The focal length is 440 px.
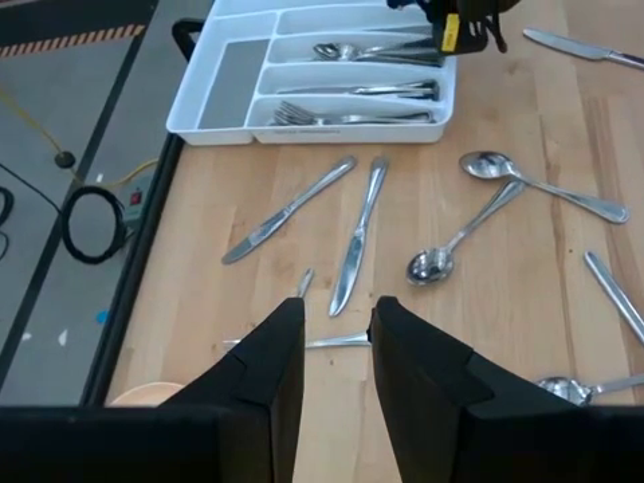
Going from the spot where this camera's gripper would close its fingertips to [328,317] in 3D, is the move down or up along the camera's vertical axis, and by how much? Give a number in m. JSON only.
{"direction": "down", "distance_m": 0.063}

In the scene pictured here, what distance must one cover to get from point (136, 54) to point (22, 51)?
0.899m

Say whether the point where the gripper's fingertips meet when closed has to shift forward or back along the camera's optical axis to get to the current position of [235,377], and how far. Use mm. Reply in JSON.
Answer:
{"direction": "back", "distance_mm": 44}

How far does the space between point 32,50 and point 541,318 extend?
3.126 metres

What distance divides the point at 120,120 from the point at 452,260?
2029mm

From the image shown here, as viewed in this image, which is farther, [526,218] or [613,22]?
[613,22]

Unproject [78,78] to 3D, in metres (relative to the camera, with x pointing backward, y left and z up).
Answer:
(-2.301, 1.329, 0.889)

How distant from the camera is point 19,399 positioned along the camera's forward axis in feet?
4.789

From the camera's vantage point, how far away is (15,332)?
160.1 centimetres

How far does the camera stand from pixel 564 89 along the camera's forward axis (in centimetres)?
54.3

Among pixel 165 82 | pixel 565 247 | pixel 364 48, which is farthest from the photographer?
pixel 165 82

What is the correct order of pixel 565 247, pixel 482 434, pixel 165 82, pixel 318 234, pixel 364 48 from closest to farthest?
pixel 482 434 < pixel 565 247 < pixel 318 234 < pixel 364 48 < pixel 165 82

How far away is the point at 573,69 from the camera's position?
553mm

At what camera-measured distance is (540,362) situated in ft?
1.354

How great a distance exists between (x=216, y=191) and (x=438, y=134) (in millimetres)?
297

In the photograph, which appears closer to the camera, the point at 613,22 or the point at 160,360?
the point at 160,360

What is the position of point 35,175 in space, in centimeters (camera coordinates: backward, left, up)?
(-198.9, 136.1, 31.5)

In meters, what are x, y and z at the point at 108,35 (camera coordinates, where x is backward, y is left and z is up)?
(-2.431, 1.230, 1.182)

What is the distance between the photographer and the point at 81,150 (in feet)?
6.599

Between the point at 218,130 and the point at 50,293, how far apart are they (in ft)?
4.769

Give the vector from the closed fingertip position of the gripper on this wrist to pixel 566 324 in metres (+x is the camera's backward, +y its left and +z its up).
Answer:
(-0.313, -0.228, -0.059)

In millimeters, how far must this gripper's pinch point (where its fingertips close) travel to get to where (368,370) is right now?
354

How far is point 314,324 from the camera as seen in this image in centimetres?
47.8

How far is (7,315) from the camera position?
164.4 cm

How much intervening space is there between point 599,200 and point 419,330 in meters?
0.473

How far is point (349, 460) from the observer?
1.342 feet
